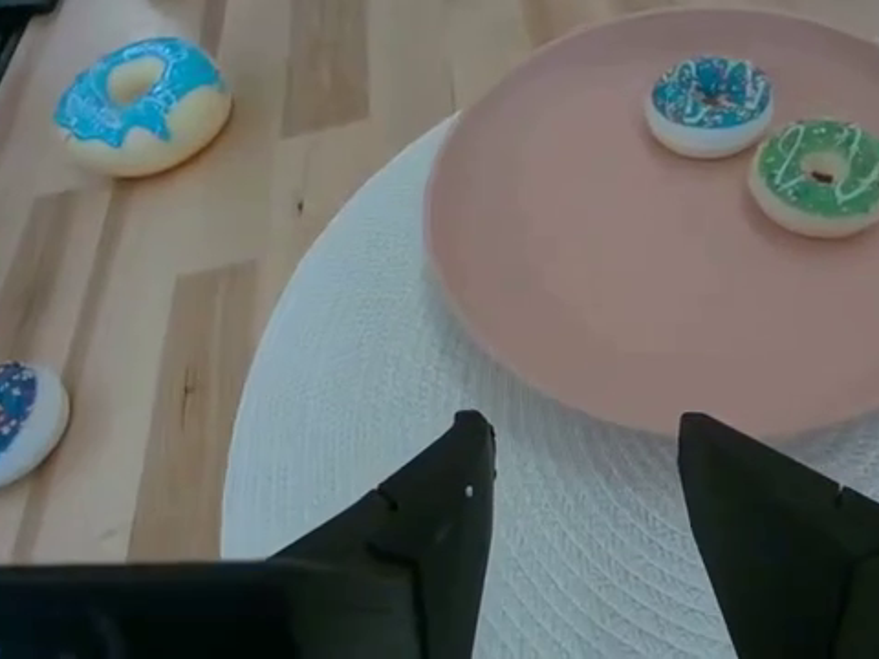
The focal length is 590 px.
Q: The blue mini donut — how wide is it in reality, in centimeters? Tell me briefly.
A: 4.8 cm, roughly.
Q: At what distance from the camera does the pink plate appear, in centimeters? Tell me briefly.
A: Looks like 21.5 cm.
Q: Which is at less depth: the white mat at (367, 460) or the blue mini donut? Tell me briefly.
A: The white mat is in front.
